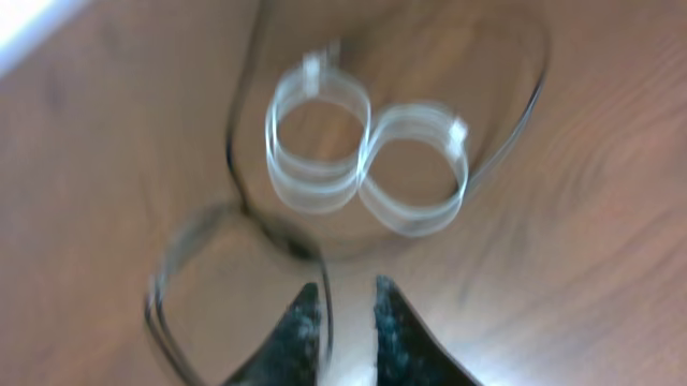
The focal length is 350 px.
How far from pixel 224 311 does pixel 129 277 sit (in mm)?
114

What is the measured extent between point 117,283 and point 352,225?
260mm

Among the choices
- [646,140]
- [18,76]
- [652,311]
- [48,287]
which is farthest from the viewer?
[18,76]

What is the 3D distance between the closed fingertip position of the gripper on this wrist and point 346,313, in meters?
0.257

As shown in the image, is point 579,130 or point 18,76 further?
point 18,76

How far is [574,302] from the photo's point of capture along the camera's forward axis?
31.4 centimetres

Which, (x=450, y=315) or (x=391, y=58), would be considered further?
(x=391, y=58)

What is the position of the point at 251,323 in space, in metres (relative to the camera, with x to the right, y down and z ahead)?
(-0.089, 0.132, 0.347)

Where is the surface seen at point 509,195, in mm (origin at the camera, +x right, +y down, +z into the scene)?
(163, 4, 335)

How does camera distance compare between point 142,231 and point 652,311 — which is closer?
point 652,311

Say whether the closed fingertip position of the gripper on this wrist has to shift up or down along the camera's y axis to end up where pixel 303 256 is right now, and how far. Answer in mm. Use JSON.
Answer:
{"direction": "down", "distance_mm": 31}

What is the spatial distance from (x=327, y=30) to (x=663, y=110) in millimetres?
342

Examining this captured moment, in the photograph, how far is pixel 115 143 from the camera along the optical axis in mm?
395

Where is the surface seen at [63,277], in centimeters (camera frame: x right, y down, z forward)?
(-30.4, 9.4, 37.9)

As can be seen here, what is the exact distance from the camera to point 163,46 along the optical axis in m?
0.407

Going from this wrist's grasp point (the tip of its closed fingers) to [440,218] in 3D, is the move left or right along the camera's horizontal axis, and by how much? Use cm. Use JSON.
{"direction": "right", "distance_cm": 9.8}

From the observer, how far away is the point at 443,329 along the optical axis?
324 millimetres

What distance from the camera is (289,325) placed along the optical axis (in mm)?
71

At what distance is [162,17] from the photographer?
41.3 centimetres

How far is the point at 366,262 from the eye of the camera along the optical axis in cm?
34.3

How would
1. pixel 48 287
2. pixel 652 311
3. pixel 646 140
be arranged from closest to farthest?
1. pixel 652 311
2. pixel 646 140
3. pixel 48 287

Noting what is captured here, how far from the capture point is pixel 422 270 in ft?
1.099

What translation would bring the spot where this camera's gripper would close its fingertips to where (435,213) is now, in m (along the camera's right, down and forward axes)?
(0.093, -0.013, 0.246)

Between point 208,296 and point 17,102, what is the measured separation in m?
0.339

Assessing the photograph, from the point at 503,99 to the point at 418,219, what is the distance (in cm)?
15.0

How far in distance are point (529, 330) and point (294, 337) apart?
1.063ft

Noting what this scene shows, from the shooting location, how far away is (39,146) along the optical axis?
15.95 inches
